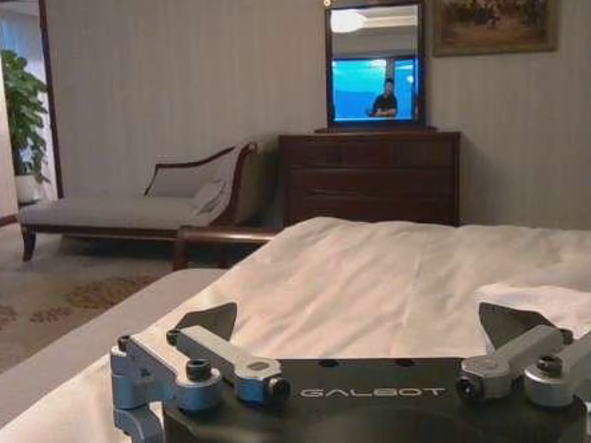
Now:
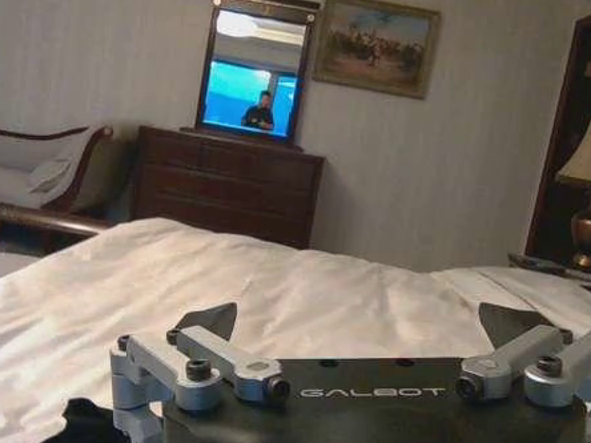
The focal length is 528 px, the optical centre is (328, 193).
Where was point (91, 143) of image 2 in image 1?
[240, 159]
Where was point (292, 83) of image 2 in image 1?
[409, 65]
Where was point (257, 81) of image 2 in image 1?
[378, 71]
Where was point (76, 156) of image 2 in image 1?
[229, 174]
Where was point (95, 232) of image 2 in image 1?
[264, 239]
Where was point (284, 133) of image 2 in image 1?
[410, 116]
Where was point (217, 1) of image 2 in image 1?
[327, 3]
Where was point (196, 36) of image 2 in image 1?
[314, 40]
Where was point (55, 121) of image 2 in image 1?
[205, 147]
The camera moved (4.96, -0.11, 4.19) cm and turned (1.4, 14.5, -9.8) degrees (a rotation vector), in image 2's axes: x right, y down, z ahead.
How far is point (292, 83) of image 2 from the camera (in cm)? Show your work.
Same point in image 1: (409, 65)
Lens distortion: small
Without the rotation = (409, 65) rotated by (-1.4, -14.5, 9.8) degrees = (294, 84)
Parallax in x = 294 - 292 = 2 px, too small to triangulate
Depth by eye ~ 359.2 cm
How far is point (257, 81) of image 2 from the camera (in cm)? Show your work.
Same point in image 1: (378, 71)
Lens distortion: small
Without the rotation = (378, 71) rotated by (-1.4, -14.5, 9.8) degrees = (263, 83)
Parallax in x = 263 - 257 = 6 px, too small to triangulate
Depth by eye ~ 358.5 cm
